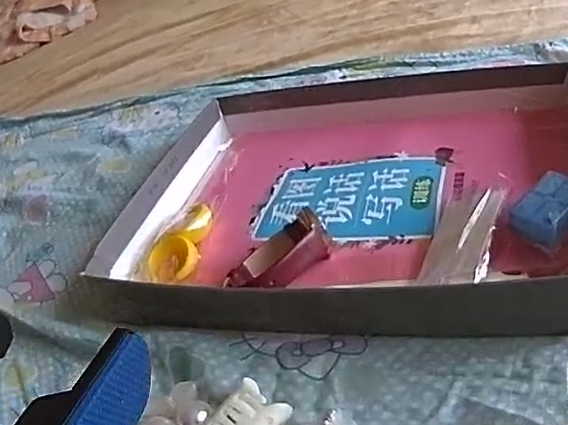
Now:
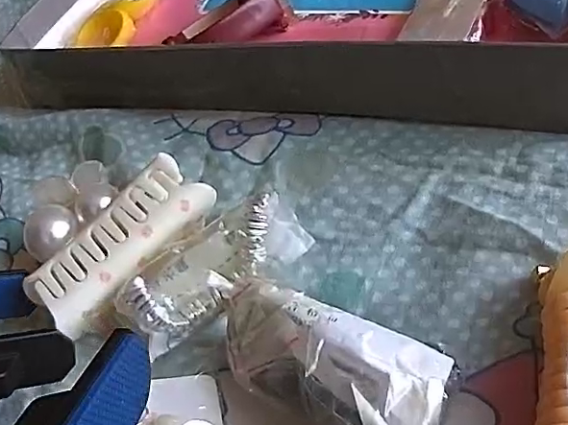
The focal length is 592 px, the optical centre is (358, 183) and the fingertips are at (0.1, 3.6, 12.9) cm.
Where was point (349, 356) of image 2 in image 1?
out of view
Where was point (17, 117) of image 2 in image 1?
[105, 332]
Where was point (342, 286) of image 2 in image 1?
out of view
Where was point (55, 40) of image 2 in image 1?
[127, 264]
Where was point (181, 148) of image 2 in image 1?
[255, 367]
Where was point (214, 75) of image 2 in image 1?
[275, 304]
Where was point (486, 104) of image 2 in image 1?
[496, 320]
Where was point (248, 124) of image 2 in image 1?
[308, 345]
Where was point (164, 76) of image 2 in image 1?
[233, 306]
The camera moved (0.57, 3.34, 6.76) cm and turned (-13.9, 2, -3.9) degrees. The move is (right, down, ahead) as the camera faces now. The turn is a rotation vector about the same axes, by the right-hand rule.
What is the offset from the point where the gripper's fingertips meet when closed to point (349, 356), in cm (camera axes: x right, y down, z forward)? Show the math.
In image 1: out of view, so can't triangulate
Estimated depth ≈ 16.0 cm
Right of the camera = (x - centre x) × depth / focal length = (349 - 358) × 16.0 / 592 = -0.2 cm
Down from the camera = (y - centre y) × depth / focal length = (356 - 183) × 16.0 / 592 = 4.7 cm
From the fingertips = (right, down, depth) - fingertips = (-0.2, 4.7, 16.0) - (0.1, 3.6, 12.9) = (-0.3, 1.1, 3.1) cm
Is that point where the fingertips would close? no
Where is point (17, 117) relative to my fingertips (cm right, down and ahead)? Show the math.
In image 1: (105, 332)
Lens distortion: too large to triangulate
Estimated depth ≈ 26.3 cm
Right of the camera ≈ -17.3 cm
Down from the camera ≈ -3.3 cm
From the fingertips = (right, down, depth) - fingertips = (-17.3, -3.3, 26.3) - (0.1, 3.6, 12.9) = (-17.4, -6.9, 13.4) cm
Is that point where the fingertips would close? no
